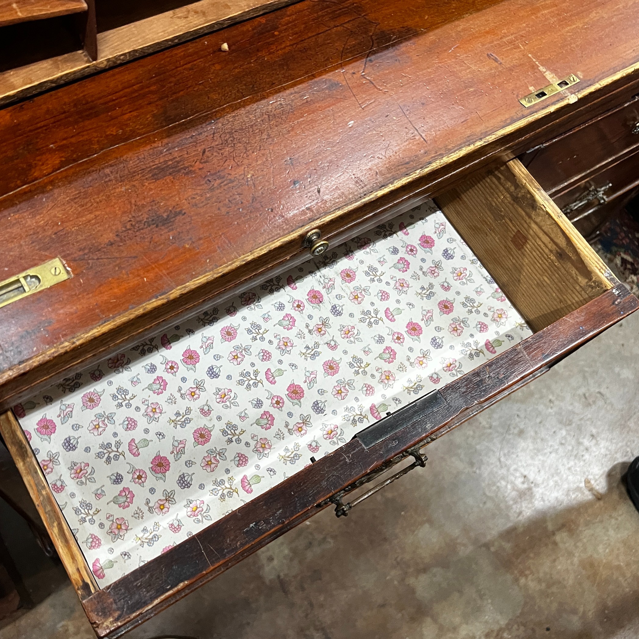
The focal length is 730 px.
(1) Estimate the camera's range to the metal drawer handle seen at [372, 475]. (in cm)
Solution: 69.0 cm
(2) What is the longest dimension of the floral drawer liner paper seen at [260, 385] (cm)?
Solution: 49.7 cm
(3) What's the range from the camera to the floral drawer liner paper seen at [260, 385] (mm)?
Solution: 754 mm
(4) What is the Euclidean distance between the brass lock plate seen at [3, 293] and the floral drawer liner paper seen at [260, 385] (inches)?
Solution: 10.9 in
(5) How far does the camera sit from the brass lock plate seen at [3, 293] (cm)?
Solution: 59.9 cm
